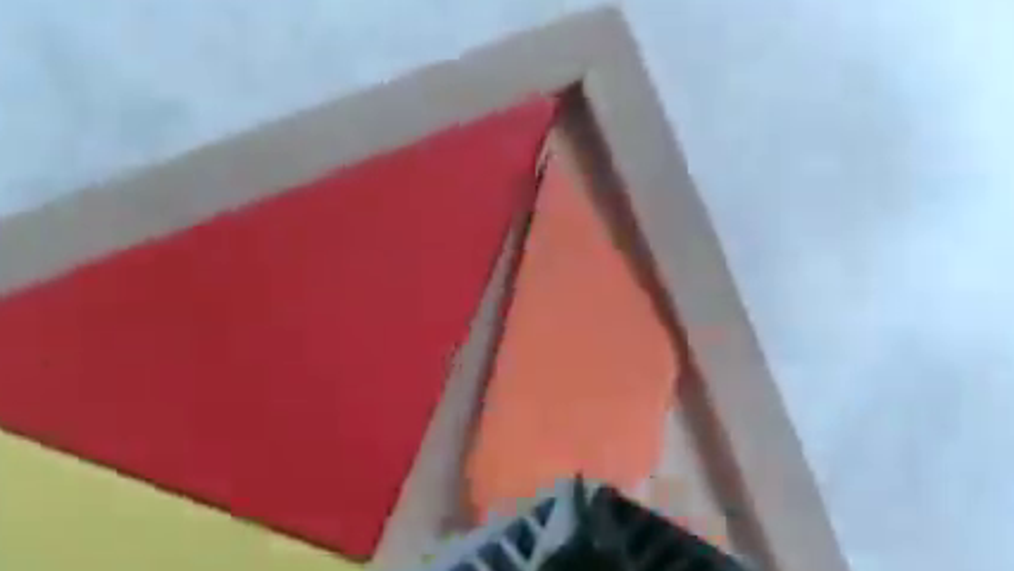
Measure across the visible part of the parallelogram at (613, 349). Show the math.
Physical size ≈ 2.5 cm
Edges: (504, 322), (682, 367)
Size in pixels = √((682 − 504)² + (367 − 322)²) = 184 px
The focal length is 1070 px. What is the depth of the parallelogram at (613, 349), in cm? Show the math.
Depth = focal length × physical size ÷ size in pixels = 1070 × 2.5 ÷ 184 = 14.5 cm
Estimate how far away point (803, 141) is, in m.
0.161
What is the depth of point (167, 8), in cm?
14.5
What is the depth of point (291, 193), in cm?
13.8
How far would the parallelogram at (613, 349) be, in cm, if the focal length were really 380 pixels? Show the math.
Depth = focal length × physical size ÷ size in pixels = 380 × 2.5 ÷ 184 = 5.2 cm
